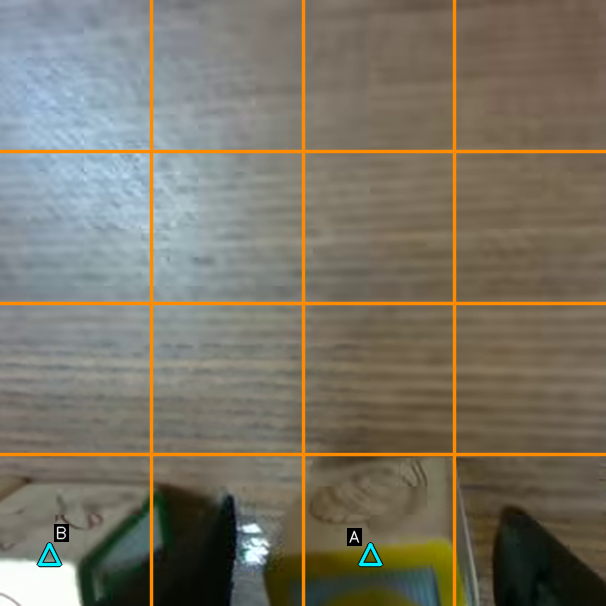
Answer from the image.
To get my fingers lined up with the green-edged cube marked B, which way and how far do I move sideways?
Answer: Best guess: 0.05 m left.
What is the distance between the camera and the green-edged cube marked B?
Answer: Around 0.09 m.
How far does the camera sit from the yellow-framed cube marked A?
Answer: I'd estimate 0.07 m.
